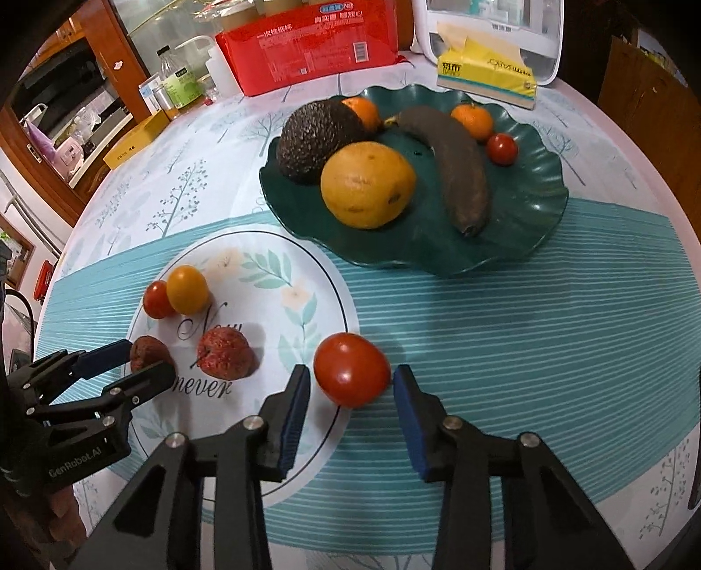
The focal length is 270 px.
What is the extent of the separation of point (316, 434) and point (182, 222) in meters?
0.227

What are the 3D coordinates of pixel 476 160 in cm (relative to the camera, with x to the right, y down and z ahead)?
(7.8, -8.8, 13.7)

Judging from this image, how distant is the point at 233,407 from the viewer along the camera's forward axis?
0.136 meters

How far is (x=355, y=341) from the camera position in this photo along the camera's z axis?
4.58 inches

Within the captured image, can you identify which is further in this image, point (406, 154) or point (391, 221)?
point (406, 154)

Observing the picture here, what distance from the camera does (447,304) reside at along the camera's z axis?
14.2cm

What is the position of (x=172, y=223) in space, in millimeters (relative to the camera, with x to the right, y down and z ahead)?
(-182, -79, 220)

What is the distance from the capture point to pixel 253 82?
314 millimetres

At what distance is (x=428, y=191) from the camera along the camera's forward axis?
0.170 m

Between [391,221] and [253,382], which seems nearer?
[253,382]

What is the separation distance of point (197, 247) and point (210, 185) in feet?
0.287

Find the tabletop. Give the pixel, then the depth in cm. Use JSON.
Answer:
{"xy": [526, 351], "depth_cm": 12.2}

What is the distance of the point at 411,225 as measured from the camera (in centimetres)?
15.9

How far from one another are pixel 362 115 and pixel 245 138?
0.168 m

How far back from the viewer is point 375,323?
0.144m

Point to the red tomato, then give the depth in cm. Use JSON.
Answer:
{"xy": [352, 369], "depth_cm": 10.9}

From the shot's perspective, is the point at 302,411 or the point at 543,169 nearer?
the point at 302,411

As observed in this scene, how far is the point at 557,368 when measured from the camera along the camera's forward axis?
11.4 cm

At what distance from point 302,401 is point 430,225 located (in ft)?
0.408
